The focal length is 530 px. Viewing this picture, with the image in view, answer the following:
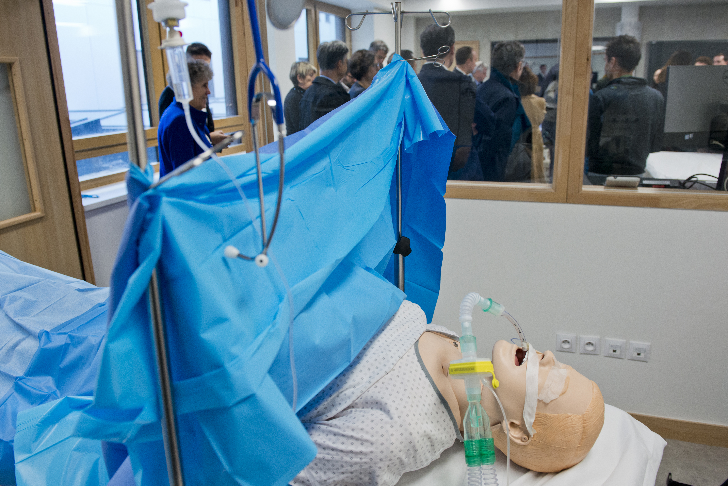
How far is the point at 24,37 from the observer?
8.59 feet

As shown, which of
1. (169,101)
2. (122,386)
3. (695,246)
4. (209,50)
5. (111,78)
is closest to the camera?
(122,386)

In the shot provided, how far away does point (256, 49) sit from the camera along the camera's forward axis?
71 cm

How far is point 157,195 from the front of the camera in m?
0.70

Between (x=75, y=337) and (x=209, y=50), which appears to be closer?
(x=75, y=337)

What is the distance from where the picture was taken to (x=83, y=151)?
10.9 feet

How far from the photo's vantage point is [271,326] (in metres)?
0.86

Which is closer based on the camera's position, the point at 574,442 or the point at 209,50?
the point at 574,442

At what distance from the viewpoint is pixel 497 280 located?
2275 millimetres

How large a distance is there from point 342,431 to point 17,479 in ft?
2.37

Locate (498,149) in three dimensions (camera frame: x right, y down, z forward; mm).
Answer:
(587, -409, 2299)

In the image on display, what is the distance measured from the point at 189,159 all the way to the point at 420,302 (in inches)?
52.8

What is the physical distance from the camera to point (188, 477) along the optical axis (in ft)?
2.66

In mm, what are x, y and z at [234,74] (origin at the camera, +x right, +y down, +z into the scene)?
(-971, -1263, 3932)

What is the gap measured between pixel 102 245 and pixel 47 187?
0.54 meters

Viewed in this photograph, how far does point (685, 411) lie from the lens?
2151 mm

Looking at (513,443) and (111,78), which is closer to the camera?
(513,443)

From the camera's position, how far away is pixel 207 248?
777 mm

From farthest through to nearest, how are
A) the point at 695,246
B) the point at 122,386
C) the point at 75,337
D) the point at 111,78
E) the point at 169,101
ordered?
the point at 111,78
the point at 169,101
the point at 695,246
the point at 75,337
the point at 122,386

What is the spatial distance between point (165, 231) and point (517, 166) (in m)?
1.84

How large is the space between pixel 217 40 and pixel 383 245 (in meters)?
3.09

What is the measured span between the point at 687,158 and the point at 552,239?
60cm

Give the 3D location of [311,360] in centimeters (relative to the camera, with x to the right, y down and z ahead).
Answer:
(-10, 23, 104)
